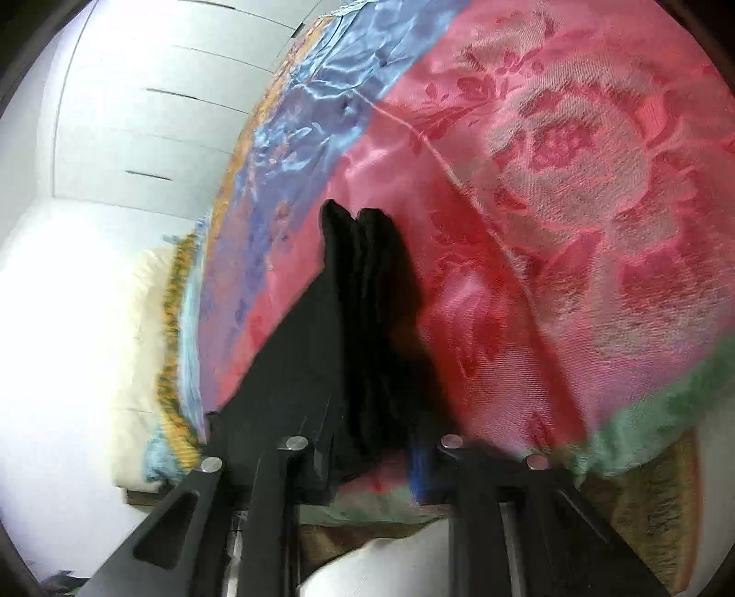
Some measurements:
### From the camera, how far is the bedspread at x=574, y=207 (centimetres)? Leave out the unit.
7.3

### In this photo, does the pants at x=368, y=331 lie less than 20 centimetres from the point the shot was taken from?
yes

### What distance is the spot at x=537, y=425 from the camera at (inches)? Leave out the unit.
3.0

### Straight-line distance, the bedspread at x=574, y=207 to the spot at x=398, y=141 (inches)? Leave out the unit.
4.7

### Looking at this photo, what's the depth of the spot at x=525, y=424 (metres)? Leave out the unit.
0.080

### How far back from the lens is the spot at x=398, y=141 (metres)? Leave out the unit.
0.153

